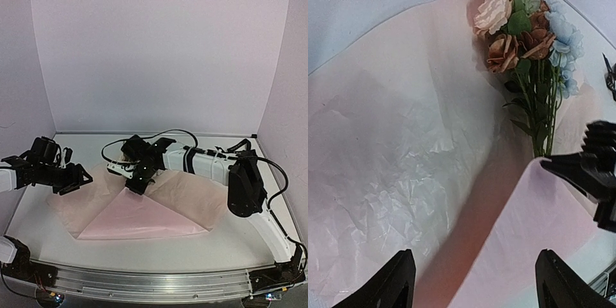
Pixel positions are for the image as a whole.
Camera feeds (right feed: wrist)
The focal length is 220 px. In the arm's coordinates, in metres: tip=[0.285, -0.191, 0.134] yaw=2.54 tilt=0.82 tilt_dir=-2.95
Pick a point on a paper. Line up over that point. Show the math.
Paper: pixel (375, 161)
Where the gripper would land: (398, 213)
Offset right in the picture ≈ -0.024 m
Offset up in the picture ≈ 0.050 m
Picture right, in the arm's axes = (cos(yaw), sin(yaw)) = (cos(2.54), sin(2.54)) = (-0.824, 0.566)
Picture up, in the arm's axes = (-sin(yaw), cos(yaw)) = (-0.566, -0.824)
Move = offset right * picture right + offset up * picture up = -0.024 * (-0.824, 0.566) + 0.050 * (-0.566, -0.824) = (-0.009, -0.055) m
New position = tip + move = (0.285, -0.191) + (-0.009, -0.055) = (0.276, -0.246) m
Length of the move = sqrt((-0.009)^2 + (-0.055)^2) = 0.056 m
Lined up already (within 0.02 m)? 0.056 >= 0.02, so no
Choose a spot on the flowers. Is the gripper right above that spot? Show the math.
Flowers: pixel (529, 58)
Where the gripper would land: (398, 213)
Offset right in the picture ≈ 0.137 m
Offset up in the picture ≈ 0.184 m
Picture right, in the arm's axes = (cos(yaw), sin(yaw)) = (cos(2.54), sin(2.54)) = (-0.824, 0.566)
Picture up, in the arm's axes = (-sin(yaw), cos(yaw)) = (-0.566, -0.824)
Move = offset right * picture right + offset up * picture up = 0.137 * (-0.824, 0.566) + 0.184 * (-0.566, -0.824) = (-0.217, -0.074) m
New position = tip + move = (0.285, -0.191) + (-0.217, -0.074) = (0.068, -0.265) m
Length of the move = sqrt((-0.217)^2 + (-0.074)^2) = 0.229 m
Lined up (within 0.02 m)? 0.229 >= 0.02, so no
